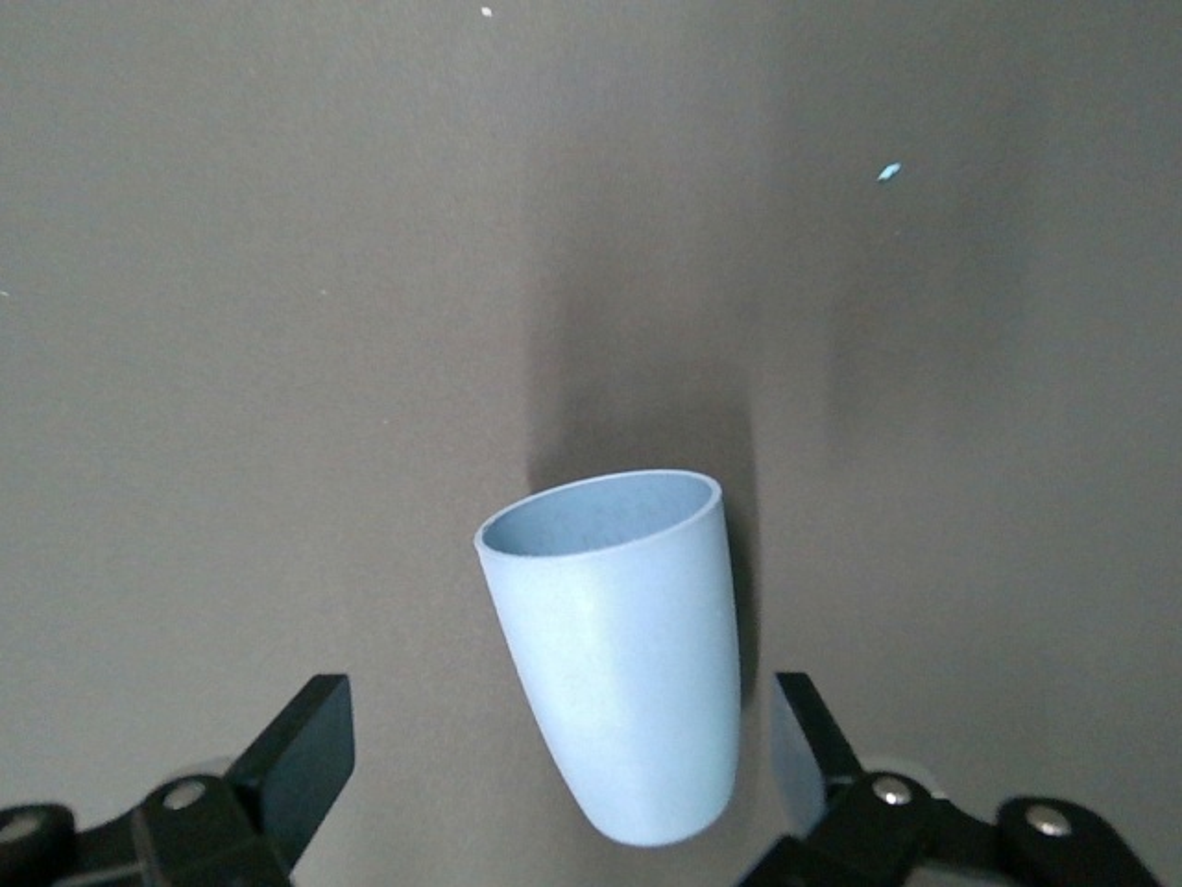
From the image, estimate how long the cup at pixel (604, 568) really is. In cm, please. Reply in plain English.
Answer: The longest visible dimension of the cup at pixel (604, 568) is 11.7cm.
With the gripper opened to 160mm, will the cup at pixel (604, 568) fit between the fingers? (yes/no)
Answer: yes
